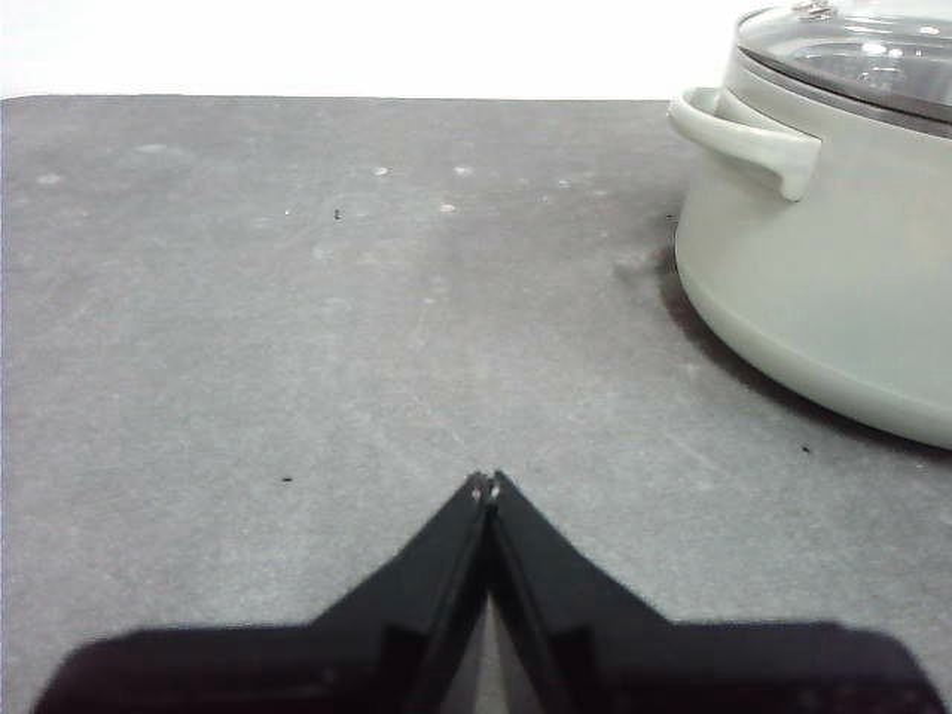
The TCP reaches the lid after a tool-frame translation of 20.6 cm right, 9.7 cm up and 27.3 cm forward.
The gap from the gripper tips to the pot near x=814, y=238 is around 19.6 cm.
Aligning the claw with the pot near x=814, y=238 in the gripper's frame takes 12.7 cm right and 2.3 cm up.
